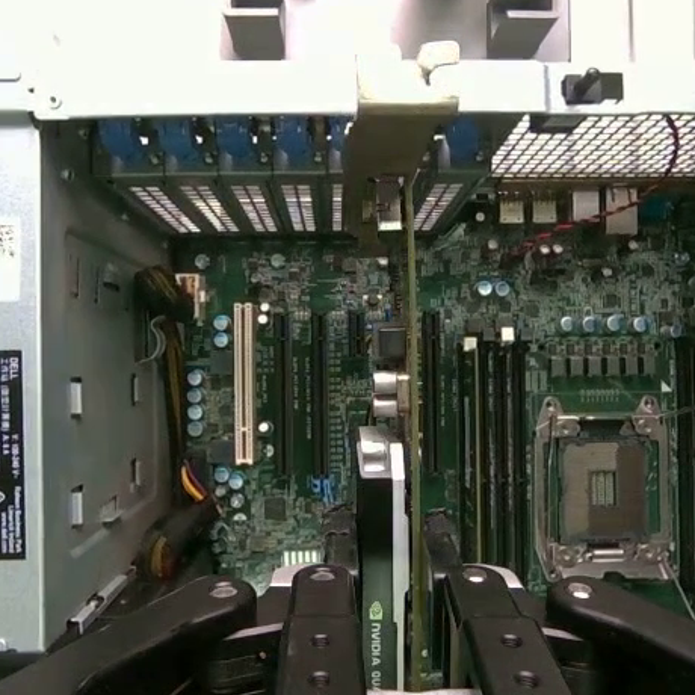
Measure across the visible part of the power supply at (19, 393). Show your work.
Real size ≈ 16.4 cm
Edge pixels: (19, 117), (19, 650)
Size in pixels = 650 − 117 = 533 px
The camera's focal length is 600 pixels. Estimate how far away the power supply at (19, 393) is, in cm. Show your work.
Depth = focal length × real size / size in pixels = 600 × 16.4 / 533 = 18.5 cm
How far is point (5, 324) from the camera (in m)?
0.181
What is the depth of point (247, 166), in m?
0.220
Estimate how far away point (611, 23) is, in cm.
35.9
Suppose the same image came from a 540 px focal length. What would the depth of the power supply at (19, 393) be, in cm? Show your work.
Depth = focal length × real size / size in pixels = 540 × 16.4 / 533 = 16.6 cm
